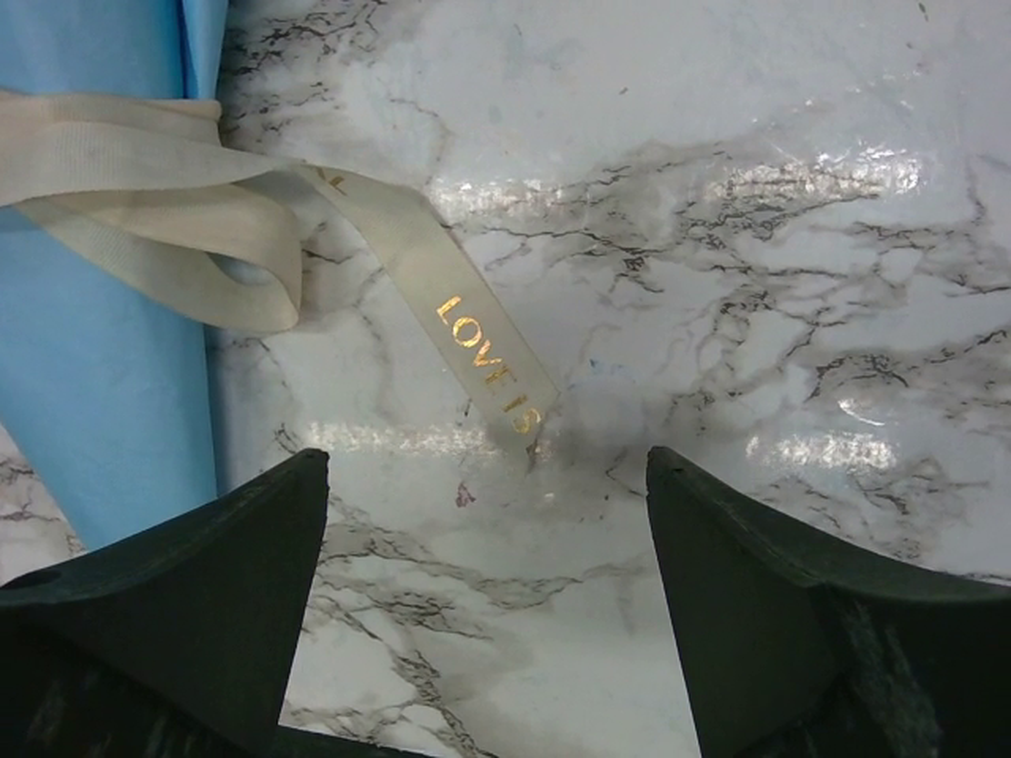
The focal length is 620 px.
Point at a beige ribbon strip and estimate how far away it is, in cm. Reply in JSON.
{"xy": [128, 180], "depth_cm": 16.1}
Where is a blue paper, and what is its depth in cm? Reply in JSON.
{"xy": [103, 370], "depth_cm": 19.1}
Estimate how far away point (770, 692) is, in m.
0.08
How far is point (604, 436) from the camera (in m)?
0.20
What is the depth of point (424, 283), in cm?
20.3
